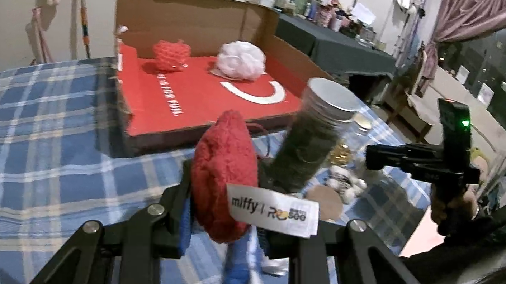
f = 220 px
To fit around the white puff, the fingers should spread 3.8 inches.
The white puff at (241, 60) and the red plush toy at (225, 177) sit about 13.8 inches from each other.
The white puff sits 16.1 inches from the camera.
